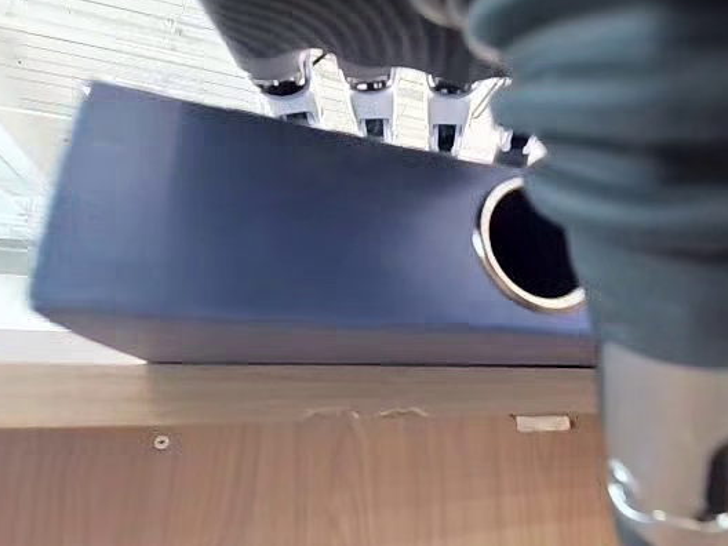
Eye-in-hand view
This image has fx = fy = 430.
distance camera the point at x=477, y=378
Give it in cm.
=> 13.5 centimeters
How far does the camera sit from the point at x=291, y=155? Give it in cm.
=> 10.1 centimeters
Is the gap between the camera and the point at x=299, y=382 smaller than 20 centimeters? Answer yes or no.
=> yes
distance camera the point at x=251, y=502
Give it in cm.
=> 33.9 centimeters
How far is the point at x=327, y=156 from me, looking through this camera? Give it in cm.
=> 10.3 centimeters
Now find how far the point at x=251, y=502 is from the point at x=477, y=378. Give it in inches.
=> 11.0 inches
